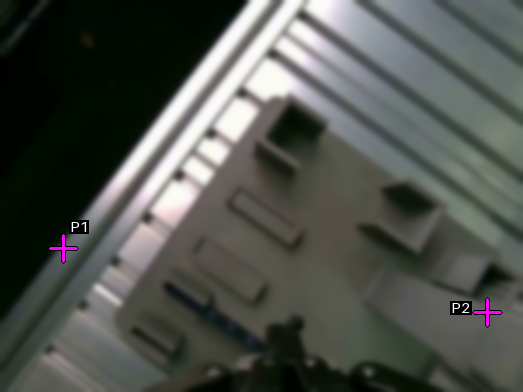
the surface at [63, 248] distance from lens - 0.24 m
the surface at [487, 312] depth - 0.13 m
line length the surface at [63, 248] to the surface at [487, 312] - 0.26 m
